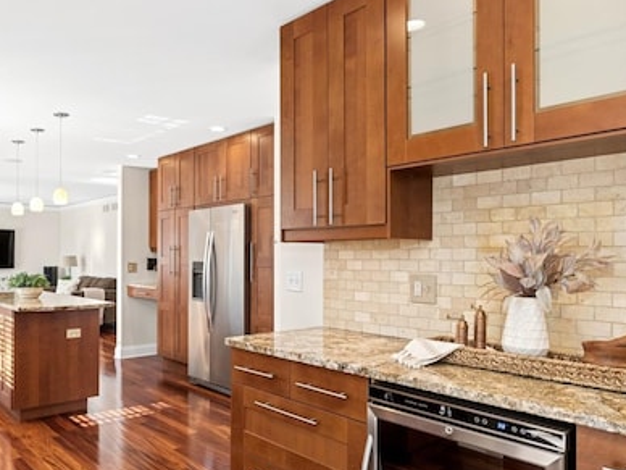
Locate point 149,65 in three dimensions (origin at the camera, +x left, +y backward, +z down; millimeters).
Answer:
(1016, -3249, -1045)

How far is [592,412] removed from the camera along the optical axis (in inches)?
53.4

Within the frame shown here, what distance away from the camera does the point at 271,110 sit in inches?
175

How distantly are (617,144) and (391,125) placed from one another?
0.77 metres

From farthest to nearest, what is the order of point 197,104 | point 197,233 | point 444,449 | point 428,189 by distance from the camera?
point 197,233
point 197,104
point 428,189
point 444,449

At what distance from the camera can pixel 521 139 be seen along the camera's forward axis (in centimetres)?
187

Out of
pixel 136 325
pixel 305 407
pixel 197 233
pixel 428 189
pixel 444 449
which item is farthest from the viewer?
pixel 136 325

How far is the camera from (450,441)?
5.19 feet

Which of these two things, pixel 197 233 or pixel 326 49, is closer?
pixel 326 49

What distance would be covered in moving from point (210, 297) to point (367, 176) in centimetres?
308

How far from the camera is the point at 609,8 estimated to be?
1.74 meters

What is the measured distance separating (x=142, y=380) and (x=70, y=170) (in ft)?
10.9

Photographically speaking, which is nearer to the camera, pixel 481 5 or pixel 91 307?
pixel 481 5

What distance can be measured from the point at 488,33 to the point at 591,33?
1.07 ft

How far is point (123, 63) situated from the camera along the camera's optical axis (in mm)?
3201

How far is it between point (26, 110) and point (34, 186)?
189 inches

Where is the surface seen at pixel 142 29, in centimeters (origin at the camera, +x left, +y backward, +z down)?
(89, -274, -107)

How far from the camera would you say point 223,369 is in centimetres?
481

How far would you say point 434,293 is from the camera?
94.1 inches

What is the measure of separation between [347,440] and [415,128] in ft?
3.93

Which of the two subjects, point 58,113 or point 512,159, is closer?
point 512,159

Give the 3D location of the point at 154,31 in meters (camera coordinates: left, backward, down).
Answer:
(0.84, -2.77, -1.07)

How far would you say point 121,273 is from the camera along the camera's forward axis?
6.43m
